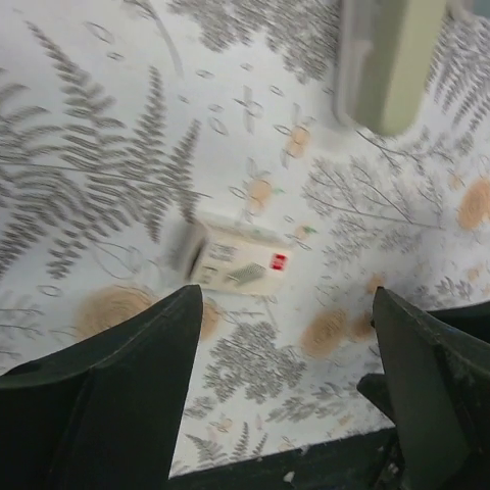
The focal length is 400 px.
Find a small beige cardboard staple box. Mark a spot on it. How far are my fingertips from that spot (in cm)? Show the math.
Where the fingertips would meet: pixel (287, 297), depth ≈ 14.9 cm
Small beige cardboard staple box: pixel (232, 263), depth ≈ 20.1 cm
Forward = object depth - fingertip depth = 20.1 - 14.9 = 5.2 cm
Right of the fingertips ≈ -2.8 cm
Down from the fingertips ≈ -1.0 cm
Distance = sqrt(forward^2 + right^2 + down^2) = sqrt(5.2^2 + (-2.8)^2 + (-1.0)^2) = 6.0 cm
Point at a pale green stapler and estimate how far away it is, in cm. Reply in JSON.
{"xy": [386, 61], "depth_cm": 18.4}
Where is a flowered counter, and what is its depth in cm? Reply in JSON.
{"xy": [95, 154], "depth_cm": 16.5}
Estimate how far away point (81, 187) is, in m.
0.167
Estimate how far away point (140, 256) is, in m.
0.193
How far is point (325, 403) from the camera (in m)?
0.327
